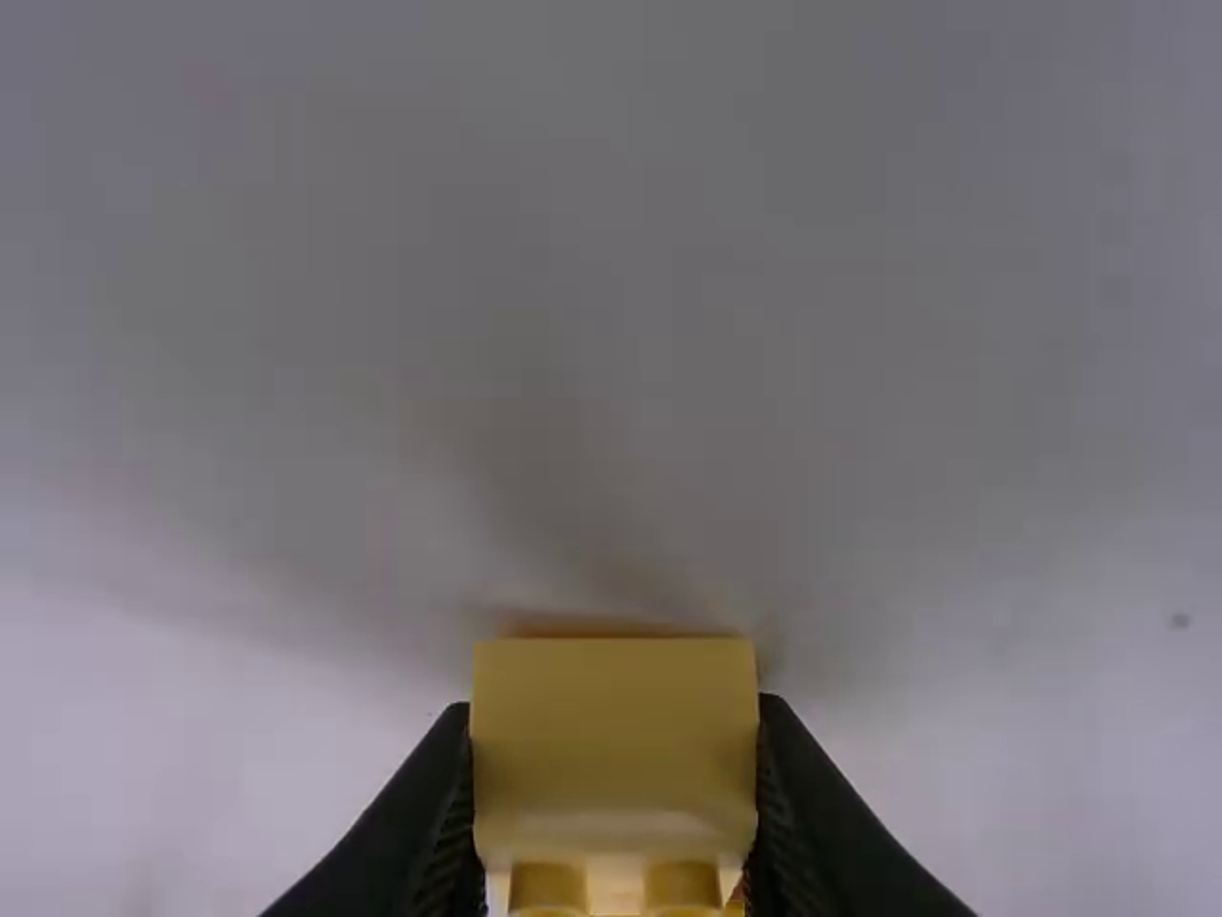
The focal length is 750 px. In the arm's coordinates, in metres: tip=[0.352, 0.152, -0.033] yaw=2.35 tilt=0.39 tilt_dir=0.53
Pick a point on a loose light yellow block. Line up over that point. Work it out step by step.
Loose light yellow block: pixel (615, 747)
Where the gripper would land: (618, 742)
Gap right in the image ~ 0.001 m
Gap up in the image ~ 0.013 m
Image right, in the arm's axes = (cos(yaw), sin(yaw)) = (cos(2.35), sin(2.35)) = (-0.703, 0.711)
Image up, in the arm's axes = (-sin(yaw), cos(yaw)) = (-0.711, -0.703)
Move = gap right * image right + gap up * image up = 0.001 * (-0.703, 0.711) + 0.013 * (-0.711, -0.703) = (-0.010, -0.008) m
New position = tip + move = (0.352, 0.152) + (-0.010, -0.008) = (0.342, 0.144) m
Length of the move = sqrt((-0.010)**2 + (-0.008)**2) = 0.013 m
Already lined up (within 0.02 m)? 0.013 < 0.02, so yes
